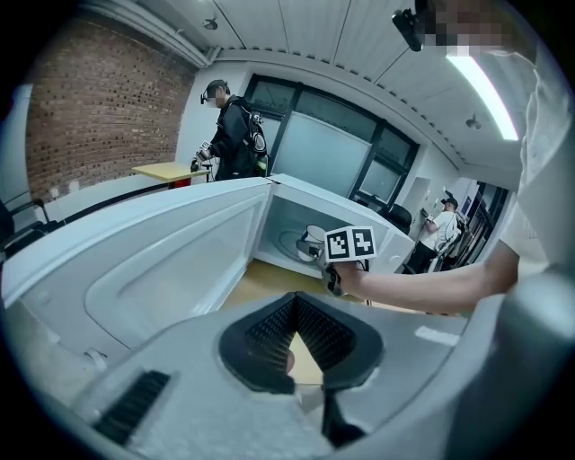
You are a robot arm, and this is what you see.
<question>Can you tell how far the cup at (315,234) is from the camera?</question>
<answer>40.2cm</answer>
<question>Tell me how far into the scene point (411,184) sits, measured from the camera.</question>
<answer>207.4cm</answer>
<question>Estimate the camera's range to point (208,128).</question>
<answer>184.1cm</answer>
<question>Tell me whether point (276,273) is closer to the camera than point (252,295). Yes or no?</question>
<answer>No</answer>
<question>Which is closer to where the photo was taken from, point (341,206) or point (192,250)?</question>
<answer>Point (192,250)</answer>
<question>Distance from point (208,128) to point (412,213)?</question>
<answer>391.6cm</answer>
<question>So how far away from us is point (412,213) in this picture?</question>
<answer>193.2cm</answer>
